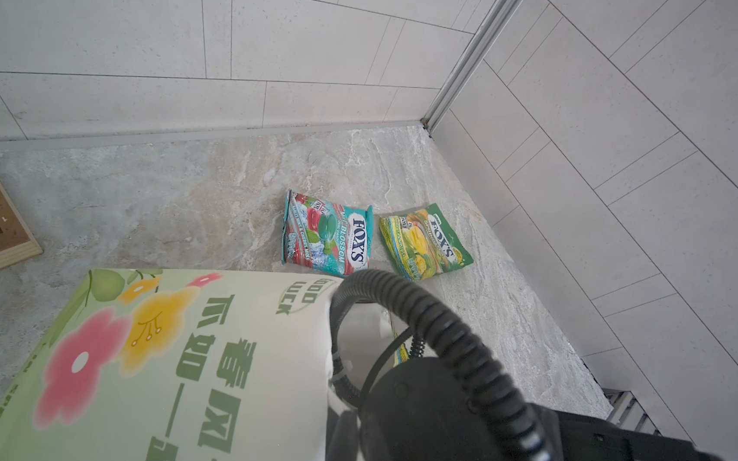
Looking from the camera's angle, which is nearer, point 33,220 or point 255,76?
point 33,220

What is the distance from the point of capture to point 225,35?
0.439 metres

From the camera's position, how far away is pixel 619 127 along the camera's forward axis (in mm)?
571

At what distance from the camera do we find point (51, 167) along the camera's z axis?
35.9cm

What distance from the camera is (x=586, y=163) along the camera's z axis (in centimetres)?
61.6

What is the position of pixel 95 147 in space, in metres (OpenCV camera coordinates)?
(-0.384, -0.108, 0.396)

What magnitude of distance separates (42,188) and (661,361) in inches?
40.36

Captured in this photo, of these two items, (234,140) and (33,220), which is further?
(234,140)

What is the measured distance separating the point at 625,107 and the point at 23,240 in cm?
89.6

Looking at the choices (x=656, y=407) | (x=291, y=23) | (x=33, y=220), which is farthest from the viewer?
(x=656, y=407)

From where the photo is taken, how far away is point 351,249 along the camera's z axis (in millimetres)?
489

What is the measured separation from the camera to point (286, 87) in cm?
55.3

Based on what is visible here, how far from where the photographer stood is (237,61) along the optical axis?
0.474 meters

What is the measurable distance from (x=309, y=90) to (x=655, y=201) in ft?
2.163

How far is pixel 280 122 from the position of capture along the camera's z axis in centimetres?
60.5

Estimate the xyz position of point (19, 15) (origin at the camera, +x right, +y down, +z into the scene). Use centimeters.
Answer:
(-38.3, -22.0, 31.9)

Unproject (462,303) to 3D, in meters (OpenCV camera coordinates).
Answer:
(0.172, 0.130, 0.538)

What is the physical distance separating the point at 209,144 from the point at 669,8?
2.485 ft

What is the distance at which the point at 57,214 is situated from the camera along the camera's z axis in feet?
1.096

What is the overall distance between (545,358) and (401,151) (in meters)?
0.504

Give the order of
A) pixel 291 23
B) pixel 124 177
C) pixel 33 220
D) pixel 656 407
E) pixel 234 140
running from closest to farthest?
pixel 33 220 → pixel 124 177 → pixel 291 23 → pixel 234 140 → pixel 656 407

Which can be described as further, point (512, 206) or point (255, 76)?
point (512, 206)

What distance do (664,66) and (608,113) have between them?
8.3 centimetres
